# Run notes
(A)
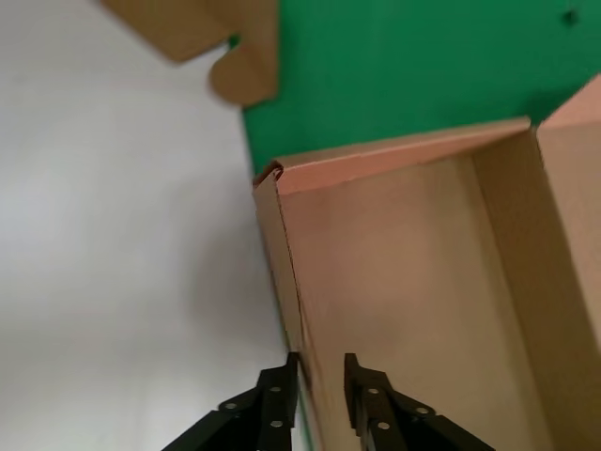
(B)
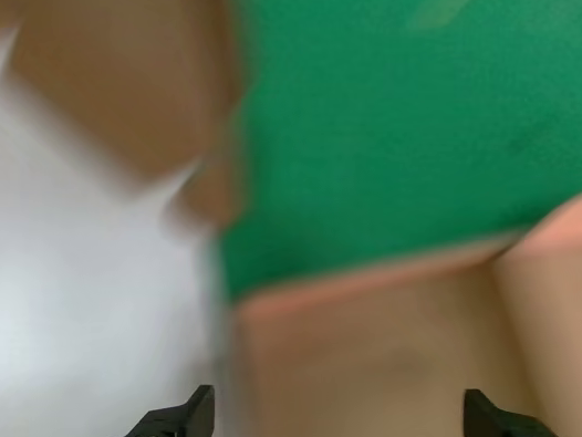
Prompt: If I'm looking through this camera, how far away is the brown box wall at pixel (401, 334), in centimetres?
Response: 27.9 cm

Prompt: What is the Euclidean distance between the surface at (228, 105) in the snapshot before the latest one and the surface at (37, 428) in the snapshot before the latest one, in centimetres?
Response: 23.1 cm

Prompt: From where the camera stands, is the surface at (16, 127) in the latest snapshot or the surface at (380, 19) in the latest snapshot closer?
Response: the surface at (16, 127) in the latest snapshot

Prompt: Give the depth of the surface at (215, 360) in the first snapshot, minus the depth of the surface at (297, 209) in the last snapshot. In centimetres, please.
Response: -6.6 cm

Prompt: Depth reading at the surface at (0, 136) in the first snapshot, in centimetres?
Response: 22.9 cm

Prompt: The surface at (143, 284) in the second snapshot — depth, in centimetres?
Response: 27.0 cm

